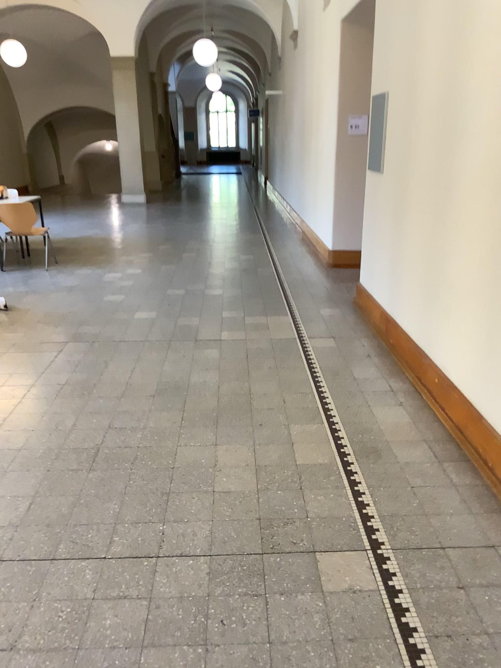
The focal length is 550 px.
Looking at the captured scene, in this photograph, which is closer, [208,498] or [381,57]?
[208,498]

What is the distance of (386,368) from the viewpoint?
12.7 feet

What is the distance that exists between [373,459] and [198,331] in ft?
7.07

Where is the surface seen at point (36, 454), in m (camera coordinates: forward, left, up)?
(2.81, 1.08, -0.65)

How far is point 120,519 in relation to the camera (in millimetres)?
2326

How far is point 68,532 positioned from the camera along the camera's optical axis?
7.38ft

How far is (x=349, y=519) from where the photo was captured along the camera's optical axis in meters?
2.32

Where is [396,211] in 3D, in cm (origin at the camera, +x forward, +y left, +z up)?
(414, -110, 86)

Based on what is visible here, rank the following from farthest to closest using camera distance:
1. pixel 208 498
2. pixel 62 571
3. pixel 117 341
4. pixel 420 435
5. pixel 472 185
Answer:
pixel 117 341, pixel 420 435, pixel 472 185, pixel 208 498, pixel 62 571

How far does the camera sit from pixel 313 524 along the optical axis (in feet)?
7.52

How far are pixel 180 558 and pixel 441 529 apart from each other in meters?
1.05

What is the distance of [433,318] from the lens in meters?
3.39

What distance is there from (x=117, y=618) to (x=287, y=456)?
3.86 feet

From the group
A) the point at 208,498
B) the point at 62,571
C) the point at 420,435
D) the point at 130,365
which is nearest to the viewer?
the point at 62,571

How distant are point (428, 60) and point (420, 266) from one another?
125 cm

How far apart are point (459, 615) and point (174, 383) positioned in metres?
2.21

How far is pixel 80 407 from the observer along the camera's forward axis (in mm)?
3301

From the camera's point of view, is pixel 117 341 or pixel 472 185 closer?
pixel 472 185

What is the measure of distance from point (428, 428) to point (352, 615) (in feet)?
4.62

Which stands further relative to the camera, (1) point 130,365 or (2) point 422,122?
(1) point 130,365

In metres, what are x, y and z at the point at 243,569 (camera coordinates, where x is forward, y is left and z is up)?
(2.06, 0.03, -0.90)

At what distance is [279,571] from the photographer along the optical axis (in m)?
2.05

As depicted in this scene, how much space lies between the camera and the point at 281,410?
10.8ft
